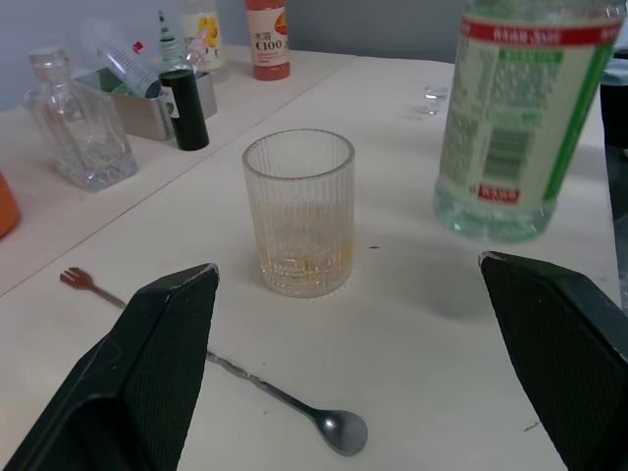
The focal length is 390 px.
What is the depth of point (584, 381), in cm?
6.4
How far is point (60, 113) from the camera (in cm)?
34.1
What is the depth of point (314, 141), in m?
0.257
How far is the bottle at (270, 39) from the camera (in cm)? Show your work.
True size ≈ 5.7 cm
Edge pixels: (252, 41), (287, 38)
Size in pixels = √((287 - 252)² + (41 - 38)²) = 35 px
Depth = focal length · true size / size in pixels = 390 · 5.7 / 35 = 63.5 cm
